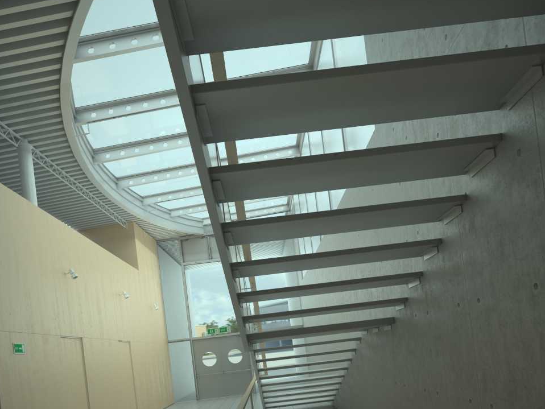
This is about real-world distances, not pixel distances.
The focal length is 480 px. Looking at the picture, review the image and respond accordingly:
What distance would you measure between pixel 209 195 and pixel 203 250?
14626 mm

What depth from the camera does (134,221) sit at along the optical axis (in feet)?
47.1

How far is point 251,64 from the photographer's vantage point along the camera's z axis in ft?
29.1

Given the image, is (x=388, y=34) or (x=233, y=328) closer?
(x=388, y=34)

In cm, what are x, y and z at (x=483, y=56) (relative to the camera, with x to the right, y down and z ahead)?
(87, -58, 226)

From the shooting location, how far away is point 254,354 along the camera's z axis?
655 centimetres

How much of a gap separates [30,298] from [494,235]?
6.50 m

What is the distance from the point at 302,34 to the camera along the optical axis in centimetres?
222

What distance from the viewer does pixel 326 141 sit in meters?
8.49

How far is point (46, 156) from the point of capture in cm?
932

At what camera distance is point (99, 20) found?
7.12 m

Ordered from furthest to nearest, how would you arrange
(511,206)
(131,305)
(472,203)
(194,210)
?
(194,210) → (131,305) → (472,203) → (511,206)

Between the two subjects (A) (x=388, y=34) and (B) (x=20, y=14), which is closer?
(A) (x=388, y=34)

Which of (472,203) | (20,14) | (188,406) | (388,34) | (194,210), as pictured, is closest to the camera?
(472,203)

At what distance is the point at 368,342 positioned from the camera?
609cm

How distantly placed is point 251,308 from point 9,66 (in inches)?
444

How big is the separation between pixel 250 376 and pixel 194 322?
2720mm

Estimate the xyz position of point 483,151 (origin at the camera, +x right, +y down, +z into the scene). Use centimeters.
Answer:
(114, -27, 280)

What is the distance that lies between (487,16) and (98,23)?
19.7 feet

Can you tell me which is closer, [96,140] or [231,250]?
[231,250]

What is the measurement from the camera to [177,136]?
10751 mm

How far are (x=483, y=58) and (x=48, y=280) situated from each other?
730 cm

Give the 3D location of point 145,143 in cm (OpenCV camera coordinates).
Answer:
(-261, -120, 1070)
